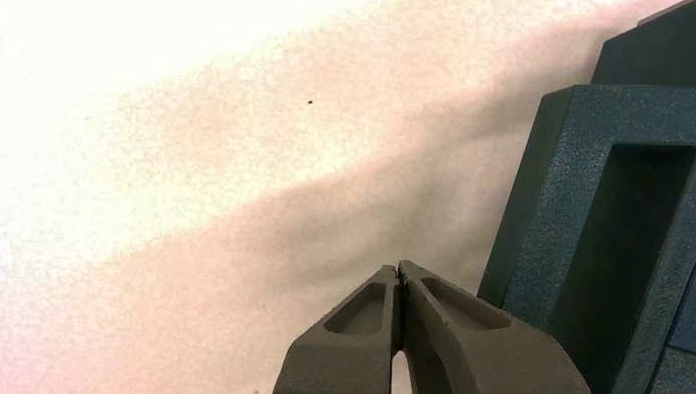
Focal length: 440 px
How much is the distance from the point at 336,351 to the point at 123,228? (Unit: centimetres) Round it. -> approximately 15cm
Please compare the point at 336,351 and the point at 32,28 and say which is nearer to the camera. -> the point at 336,351
Estimate the camera's range to the point at 483,242. (Unit: centimetres) Round it. -> approximately 19cm
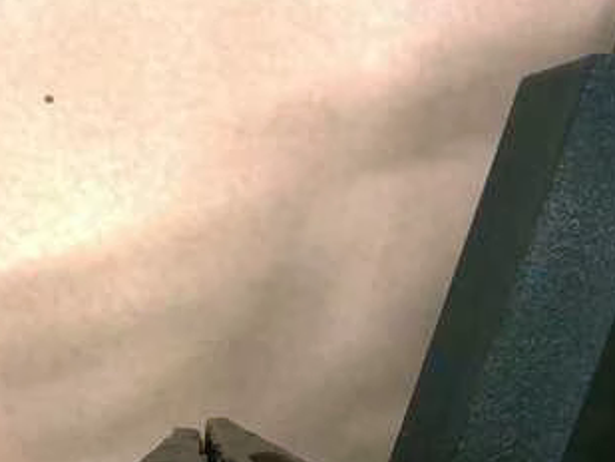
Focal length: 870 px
How much is the distance from the point at 158,409 to the point at 416,40? (Unit: centimetres) Round it. -> approximately 10cm
Estimate the camera's range to the point at 416,40. (Unit: centimetres) Round it. -> approximately 19cm
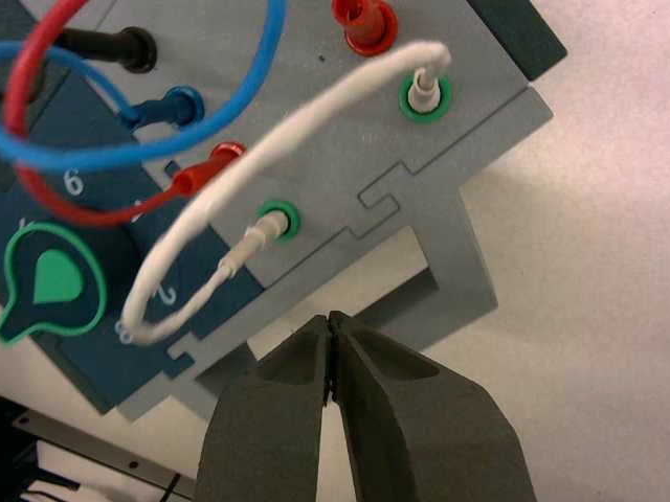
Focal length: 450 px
How much is the distance from the point at 24,468 to the point at 575,387? (Unit: centimetres) Round it. -> approximately 41cm
Estimate the camera's range to the point at 506,445. (Unit: centimetres) Round it. -> approximately 7cm
